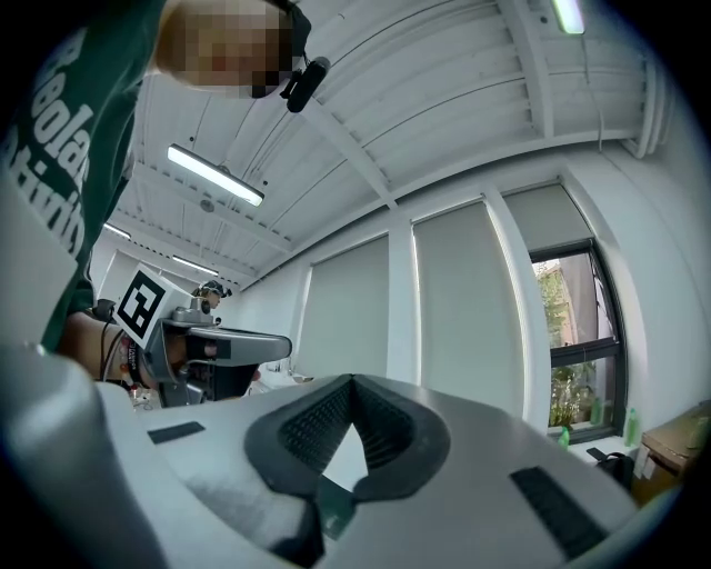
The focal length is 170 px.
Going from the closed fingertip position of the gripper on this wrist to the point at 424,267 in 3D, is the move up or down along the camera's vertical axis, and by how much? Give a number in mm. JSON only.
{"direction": "up", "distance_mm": 238}

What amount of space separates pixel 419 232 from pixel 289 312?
6.665 ft

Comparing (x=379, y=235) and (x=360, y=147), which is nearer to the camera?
(x=360, y=147)

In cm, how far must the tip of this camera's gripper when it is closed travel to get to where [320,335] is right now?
199.0

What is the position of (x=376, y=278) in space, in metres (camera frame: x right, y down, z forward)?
(0.211, -0.095, 1.735)

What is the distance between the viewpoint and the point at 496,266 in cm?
106.0

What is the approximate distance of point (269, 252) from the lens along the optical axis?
3.096 meters

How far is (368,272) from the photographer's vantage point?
1.831 m

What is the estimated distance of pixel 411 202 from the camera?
1580mm

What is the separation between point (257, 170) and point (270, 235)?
3.653 ft

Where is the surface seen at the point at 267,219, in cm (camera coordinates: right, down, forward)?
(-137.6, -106.0, 234.1)

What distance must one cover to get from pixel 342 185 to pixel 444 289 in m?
1.578

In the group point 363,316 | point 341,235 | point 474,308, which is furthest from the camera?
point 341,235

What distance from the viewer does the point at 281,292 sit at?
277.6 centimetres

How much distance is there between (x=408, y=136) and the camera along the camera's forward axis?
1.135 meters

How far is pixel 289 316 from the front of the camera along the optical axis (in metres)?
2.351

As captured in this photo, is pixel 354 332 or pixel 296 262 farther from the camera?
pixel 296 262

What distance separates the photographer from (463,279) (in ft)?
3.953

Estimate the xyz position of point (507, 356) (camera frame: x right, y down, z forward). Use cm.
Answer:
(99.7, 45.2, 84.3)

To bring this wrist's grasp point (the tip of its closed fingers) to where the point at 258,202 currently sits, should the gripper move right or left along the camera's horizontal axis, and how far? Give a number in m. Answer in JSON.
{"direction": "left", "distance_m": 1.074}

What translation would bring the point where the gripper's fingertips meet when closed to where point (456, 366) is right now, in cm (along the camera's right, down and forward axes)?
(72.6, 51.1, 93.5)

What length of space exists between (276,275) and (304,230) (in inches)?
47.77

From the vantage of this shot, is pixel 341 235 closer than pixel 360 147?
No

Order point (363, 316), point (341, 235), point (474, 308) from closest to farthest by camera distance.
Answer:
point (474, 308) < point (363, 316) < point (341, 235)

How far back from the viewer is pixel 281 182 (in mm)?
1764

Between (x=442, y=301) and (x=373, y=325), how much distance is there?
65.4cm

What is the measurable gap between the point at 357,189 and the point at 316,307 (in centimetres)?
158.1
